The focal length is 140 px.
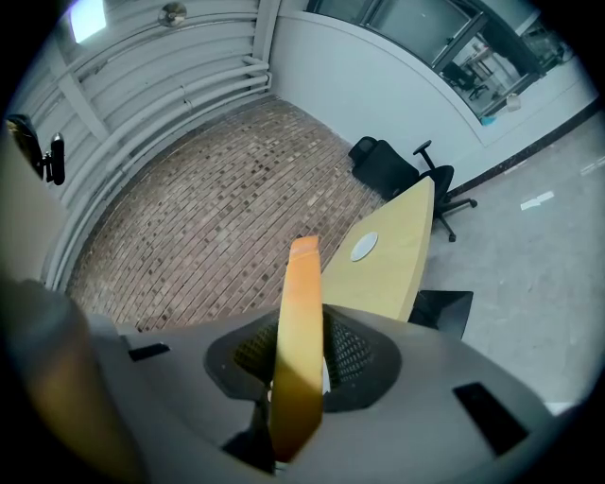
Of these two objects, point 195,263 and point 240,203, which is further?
point 240,203

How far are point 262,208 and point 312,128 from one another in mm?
1225

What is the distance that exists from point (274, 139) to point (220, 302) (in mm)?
1526

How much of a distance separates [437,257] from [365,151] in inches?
48.75

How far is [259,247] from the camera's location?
0.989 metres

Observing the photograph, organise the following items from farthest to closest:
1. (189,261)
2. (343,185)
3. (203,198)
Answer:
(343,185) → (203,198) → (189,261)

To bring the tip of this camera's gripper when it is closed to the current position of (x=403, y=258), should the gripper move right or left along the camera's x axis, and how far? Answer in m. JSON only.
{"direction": "right", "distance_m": 0.269}

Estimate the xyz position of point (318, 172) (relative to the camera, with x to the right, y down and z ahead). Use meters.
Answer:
(0.133, -0.633, 1.289)

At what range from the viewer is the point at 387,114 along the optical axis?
102.8 cm

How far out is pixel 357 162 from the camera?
1343mm

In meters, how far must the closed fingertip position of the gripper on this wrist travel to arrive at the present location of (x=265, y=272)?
0.908

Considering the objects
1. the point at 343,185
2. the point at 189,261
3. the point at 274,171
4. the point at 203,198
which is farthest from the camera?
the point at 343,185

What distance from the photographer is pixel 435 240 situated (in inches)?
43.13

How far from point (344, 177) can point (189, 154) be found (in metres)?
1.528

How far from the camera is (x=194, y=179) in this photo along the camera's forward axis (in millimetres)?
973

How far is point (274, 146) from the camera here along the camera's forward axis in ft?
4.076

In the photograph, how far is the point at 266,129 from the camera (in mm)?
1281

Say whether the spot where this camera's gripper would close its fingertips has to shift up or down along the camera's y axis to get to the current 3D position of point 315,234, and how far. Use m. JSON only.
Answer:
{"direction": "up", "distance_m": 0.085}

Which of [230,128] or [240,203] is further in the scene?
[230,128]

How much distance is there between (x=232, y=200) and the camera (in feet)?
3.332

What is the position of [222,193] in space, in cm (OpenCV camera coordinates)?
(-64.1, -35.9, 101.1)

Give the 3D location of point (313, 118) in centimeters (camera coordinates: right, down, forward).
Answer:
(11.7, -153.7, 151.2)

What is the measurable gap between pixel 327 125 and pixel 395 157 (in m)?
0.922

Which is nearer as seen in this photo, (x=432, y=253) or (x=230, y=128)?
(x=432, y=253)

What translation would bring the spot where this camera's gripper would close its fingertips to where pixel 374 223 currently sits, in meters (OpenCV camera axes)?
(0.358, -0.129, 0.562)

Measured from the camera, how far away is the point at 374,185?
1310mm

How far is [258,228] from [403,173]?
148.3 centimetres
